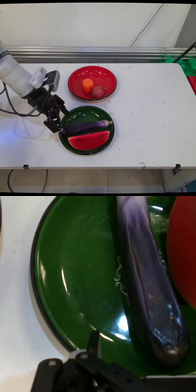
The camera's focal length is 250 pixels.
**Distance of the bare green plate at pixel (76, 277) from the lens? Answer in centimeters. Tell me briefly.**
Looks like 25cm.

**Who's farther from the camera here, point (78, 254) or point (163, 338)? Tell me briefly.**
Point (78, 254).

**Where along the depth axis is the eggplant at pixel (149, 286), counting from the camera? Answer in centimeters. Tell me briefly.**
Somewhere near 22cm.

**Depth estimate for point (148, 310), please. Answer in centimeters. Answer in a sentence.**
Point (148, 310) sits about 22cm away.

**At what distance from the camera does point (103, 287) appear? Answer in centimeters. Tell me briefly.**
25cm from the camera.

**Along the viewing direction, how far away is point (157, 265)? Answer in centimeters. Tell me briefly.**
Close to 23cm.

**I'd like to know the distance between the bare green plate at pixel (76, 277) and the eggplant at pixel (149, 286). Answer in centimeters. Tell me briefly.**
Approximately 8cm.

